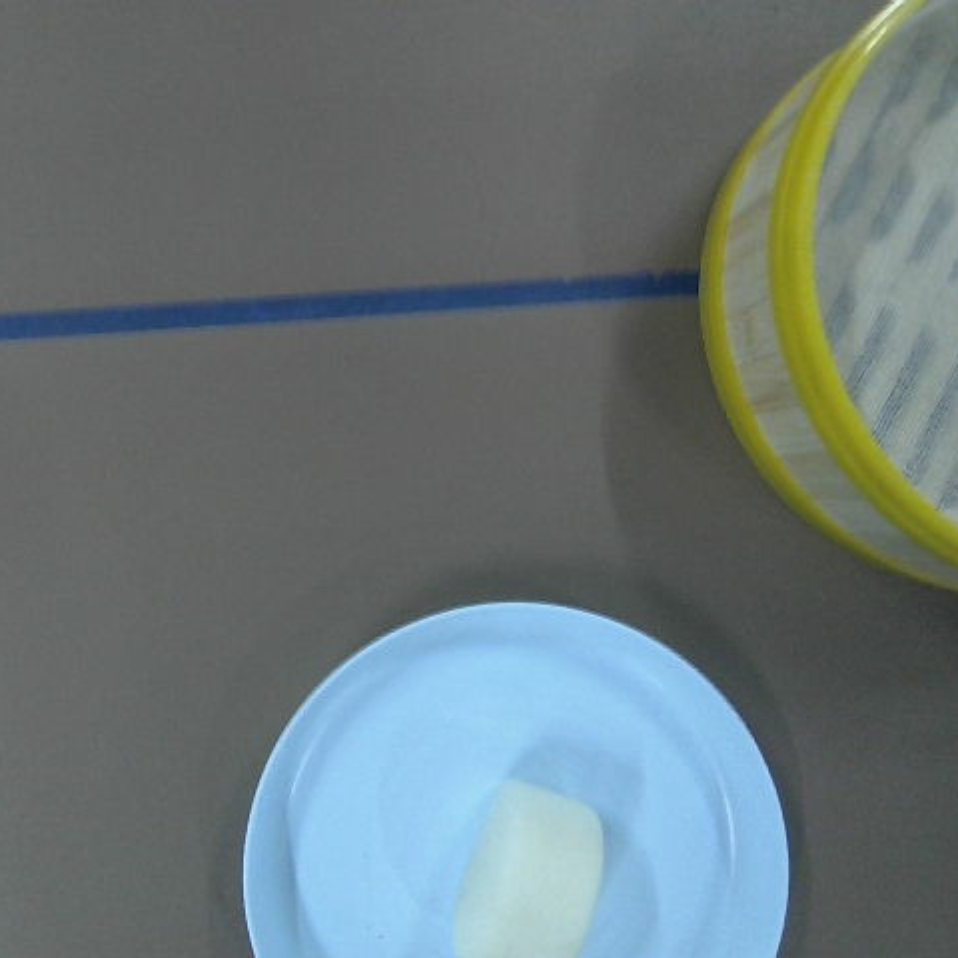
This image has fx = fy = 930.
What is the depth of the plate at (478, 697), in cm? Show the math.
Actual span: about 17.2 cm
Opposite edges: (262, 780), (771, 780)
Span in pixels = 771 - 262 = 509 px
Distance = focal length * actual span / span in pixels = 930 * 17.2 / 509 = 31.4 cm
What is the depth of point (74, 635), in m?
0.334
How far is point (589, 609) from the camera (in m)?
0.336
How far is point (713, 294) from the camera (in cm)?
32.7
